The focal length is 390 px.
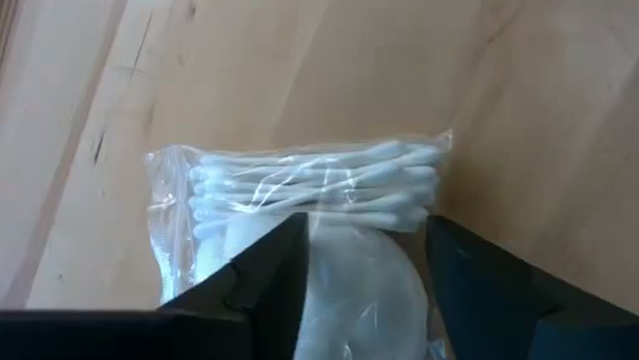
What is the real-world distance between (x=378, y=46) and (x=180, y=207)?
91mm

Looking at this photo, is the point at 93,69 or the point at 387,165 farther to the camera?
the point at 93,69

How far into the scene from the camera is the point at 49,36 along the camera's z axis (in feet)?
0.591

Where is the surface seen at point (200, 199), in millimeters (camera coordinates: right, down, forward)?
(-39, 6, 131)

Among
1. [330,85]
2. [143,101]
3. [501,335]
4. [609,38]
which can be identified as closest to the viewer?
[501,335]

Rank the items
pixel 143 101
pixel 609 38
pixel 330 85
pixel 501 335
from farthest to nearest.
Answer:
pixel 143 101, pixel 330 85, pixel 609 38, pixel 501 335

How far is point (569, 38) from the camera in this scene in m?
0.103

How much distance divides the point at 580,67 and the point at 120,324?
119 millimetres

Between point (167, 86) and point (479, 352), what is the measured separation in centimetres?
14.0

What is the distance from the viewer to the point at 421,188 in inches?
4.20

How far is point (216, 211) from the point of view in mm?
128

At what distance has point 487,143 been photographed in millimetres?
112

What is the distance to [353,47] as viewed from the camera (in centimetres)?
12.6

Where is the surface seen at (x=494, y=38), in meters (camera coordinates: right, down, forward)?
(0.050, -0.041, 0.110)

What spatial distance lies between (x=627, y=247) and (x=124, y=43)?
18.9 centimetres

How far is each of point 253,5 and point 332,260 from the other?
0.094 m

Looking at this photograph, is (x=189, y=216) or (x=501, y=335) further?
(x=189, y=216)

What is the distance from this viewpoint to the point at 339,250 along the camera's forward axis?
0.354ft

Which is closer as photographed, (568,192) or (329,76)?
(568,192)

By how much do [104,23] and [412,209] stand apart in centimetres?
15.1

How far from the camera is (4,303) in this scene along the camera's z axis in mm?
196

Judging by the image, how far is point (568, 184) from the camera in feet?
0.342

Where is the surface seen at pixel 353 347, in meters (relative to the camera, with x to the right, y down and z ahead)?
(0.009, 0.045, 0.107)
